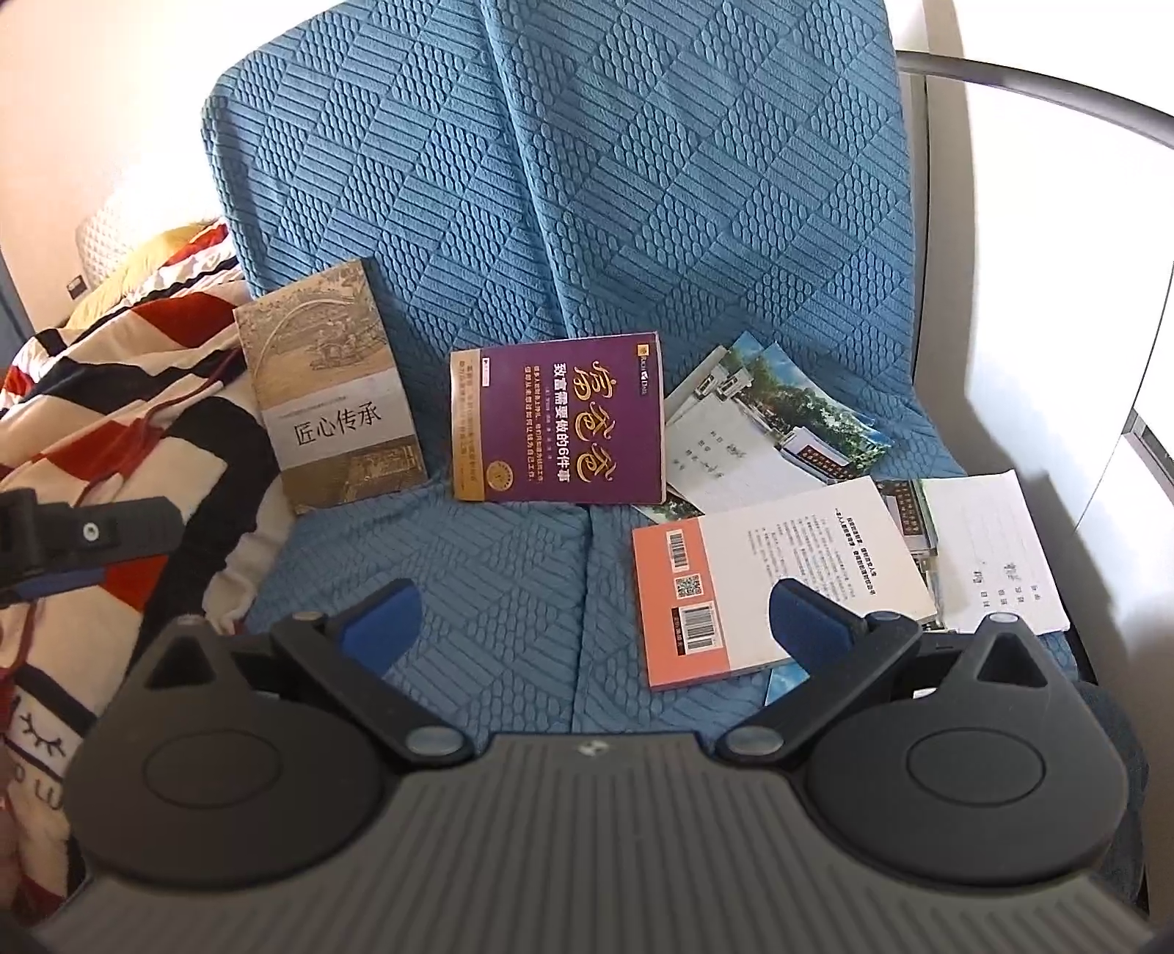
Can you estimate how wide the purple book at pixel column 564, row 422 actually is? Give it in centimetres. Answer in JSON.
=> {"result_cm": 15}
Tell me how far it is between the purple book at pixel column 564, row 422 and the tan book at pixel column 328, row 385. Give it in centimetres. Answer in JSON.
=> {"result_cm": 27}
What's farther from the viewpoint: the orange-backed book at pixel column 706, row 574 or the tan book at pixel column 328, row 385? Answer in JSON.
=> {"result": "tan book"}
